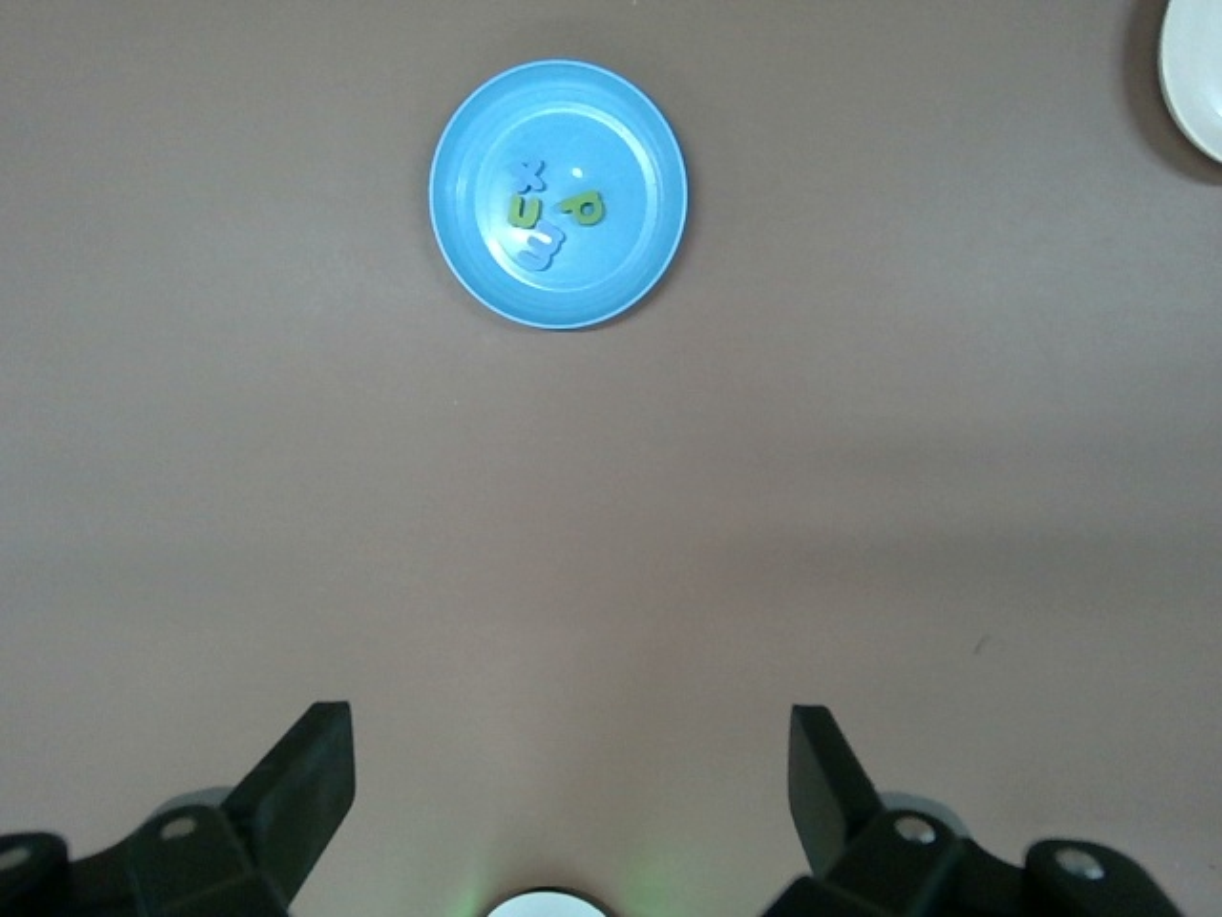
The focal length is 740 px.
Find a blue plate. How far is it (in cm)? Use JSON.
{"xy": [558, 182], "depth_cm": 58.3}
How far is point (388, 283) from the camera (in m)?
0.606
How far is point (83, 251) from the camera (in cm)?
60.8
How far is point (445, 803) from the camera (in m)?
0.687
